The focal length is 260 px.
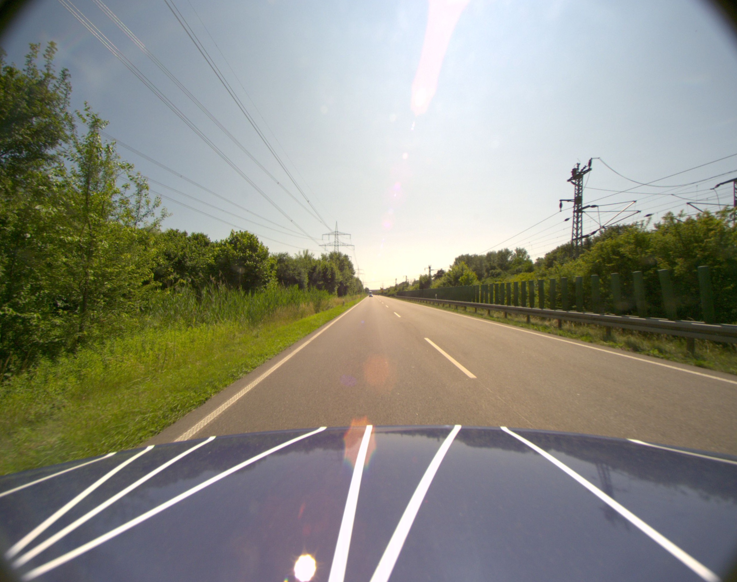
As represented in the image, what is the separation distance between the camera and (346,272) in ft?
187

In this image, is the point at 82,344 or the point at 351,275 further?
the point at 351,275

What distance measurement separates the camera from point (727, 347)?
486cm

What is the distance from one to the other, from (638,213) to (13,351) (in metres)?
34.4

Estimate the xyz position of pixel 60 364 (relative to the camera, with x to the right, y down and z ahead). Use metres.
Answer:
(-7.17, 1.72, 6.08)

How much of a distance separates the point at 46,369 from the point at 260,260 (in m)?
11.5

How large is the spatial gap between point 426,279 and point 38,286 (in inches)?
1946

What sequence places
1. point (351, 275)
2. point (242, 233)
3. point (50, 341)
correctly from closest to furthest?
point (50, 341)
point (242, 233)
point (351, 275)

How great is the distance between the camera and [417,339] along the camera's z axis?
9.20 meters

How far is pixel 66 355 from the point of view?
23.3ft

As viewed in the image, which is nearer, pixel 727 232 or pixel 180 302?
pixel 727 232

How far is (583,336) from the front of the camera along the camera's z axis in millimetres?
8547

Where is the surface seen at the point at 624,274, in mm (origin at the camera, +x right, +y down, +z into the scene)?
(10842, -707, 11065)

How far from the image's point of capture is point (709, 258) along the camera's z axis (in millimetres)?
7796

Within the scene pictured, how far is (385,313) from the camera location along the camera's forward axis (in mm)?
20473

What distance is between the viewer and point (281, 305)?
14.7m

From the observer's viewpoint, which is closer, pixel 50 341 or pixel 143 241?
pixel 50 341

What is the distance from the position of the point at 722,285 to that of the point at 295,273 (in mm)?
24113

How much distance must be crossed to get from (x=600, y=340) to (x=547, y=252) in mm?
63443

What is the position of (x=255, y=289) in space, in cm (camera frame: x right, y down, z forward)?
(-711, -8, 1648)

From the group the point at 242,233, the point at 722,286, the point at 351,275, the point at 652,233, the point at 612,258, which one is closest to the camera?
the point at 722,286

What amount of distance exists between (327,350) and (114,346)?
5.78 meters

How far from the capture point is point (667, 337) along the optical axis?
5862 mm
